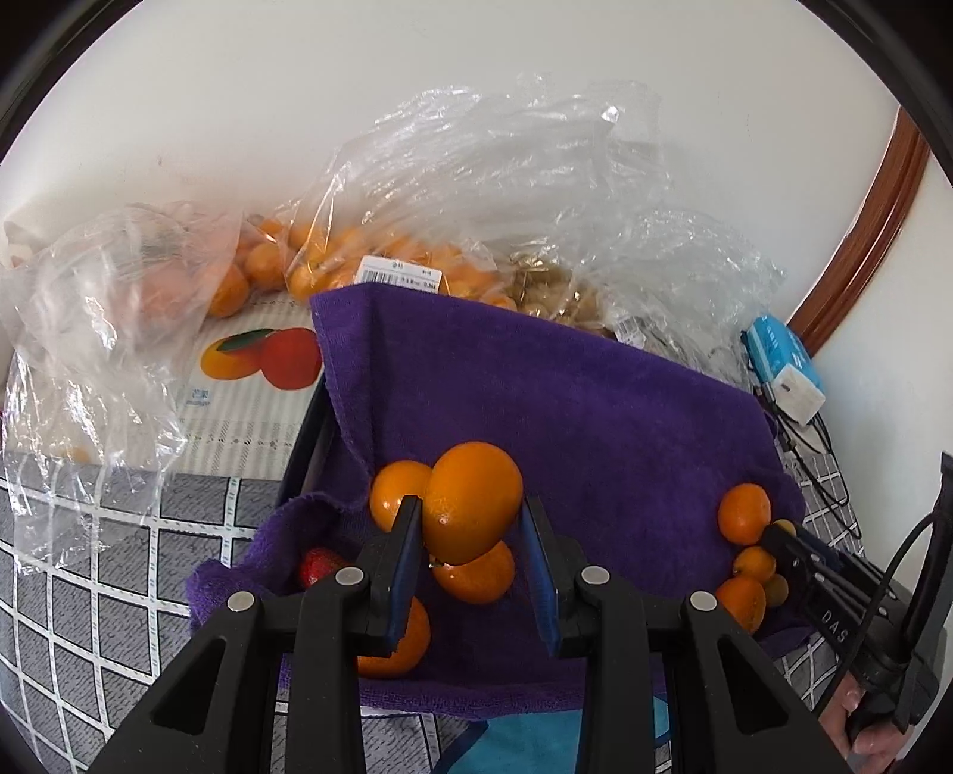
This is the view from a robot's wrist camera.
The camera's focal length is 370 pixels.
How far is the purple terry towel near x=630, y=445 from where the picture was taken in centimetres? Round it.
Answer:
22 centimetres
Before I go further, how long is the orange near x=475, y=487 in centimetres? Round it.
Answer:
4 centimetres
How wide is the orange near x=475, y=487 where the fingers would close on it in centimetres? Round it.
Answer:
3 centimetres
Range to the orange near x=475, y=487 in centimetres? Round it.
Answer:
11 centimetres
